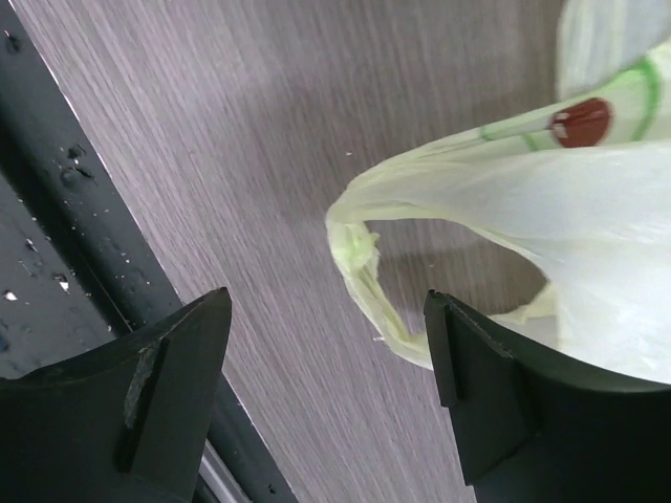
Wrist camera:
Prompt: After going 50 mm forward, am I still short of the bag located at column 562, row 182? Return a boolean.
Response: False

Prompt: How far are the gripper fingertips from the reddish fruit? No need to be exact.
Response: 110 mm

Prompt: In this picture, the bag is left of the gripper or right?
Response: Right

